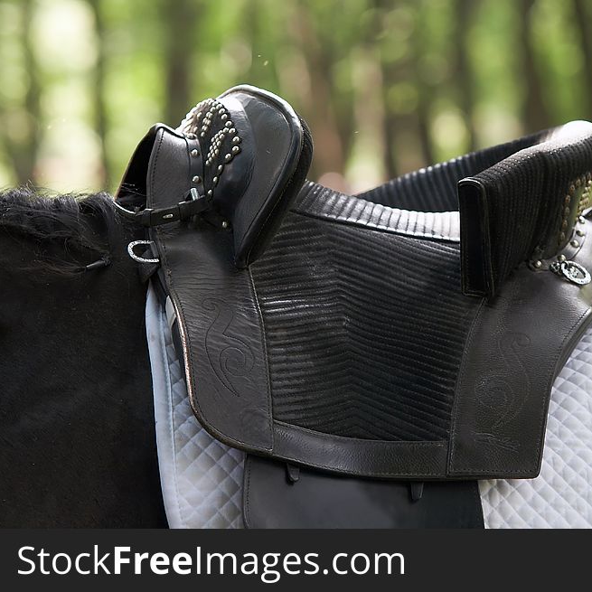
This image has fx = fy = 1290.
Judging by eye, the quilted white saddle pad is 4.8 feet from the camera.
The camera is separated from the black leather saddle by 4.9 feet.
In camera coordinates, the saddle pommel at x=222, y=169 has a depth of 4.9 feet.
From where the picture was taken, the ribbed leather saddle panel at x=362, y=329 is about 4.8 feet away.
The distance between the camera and the surface at x=85, y=222 comes out to 4.9 feet.
